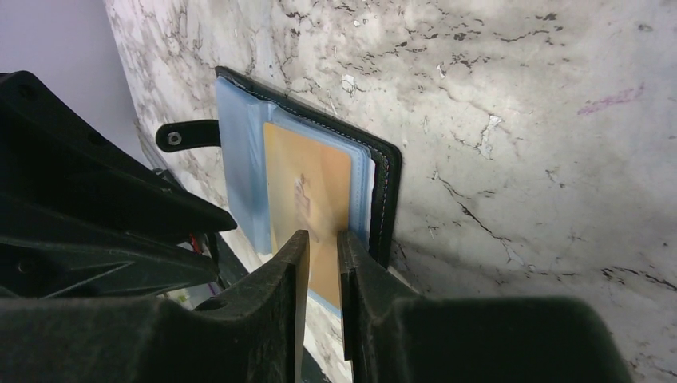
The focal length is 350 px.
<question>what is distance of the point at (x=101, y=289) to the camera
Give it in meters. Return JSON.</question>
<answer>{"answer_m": 0.174}</answer>
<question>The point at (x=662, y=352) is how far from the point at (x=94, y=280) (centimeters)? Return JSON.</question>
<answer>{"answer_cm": 21.2}</answer>
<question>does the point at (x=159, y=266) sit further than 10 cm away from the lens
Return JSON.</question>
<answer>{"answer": true}</answer>
